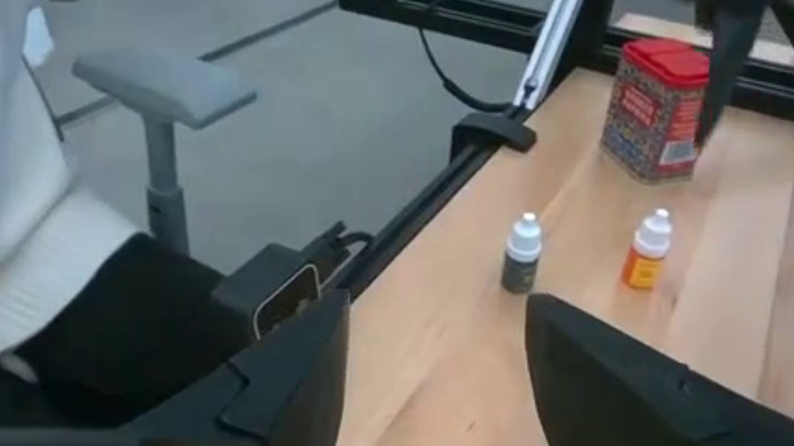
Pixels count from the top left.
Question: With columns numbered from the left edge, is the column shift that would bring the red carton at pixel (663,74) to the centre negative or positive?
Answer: negative

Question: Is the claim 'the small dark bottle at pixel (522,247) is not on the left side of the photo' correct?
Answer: yes

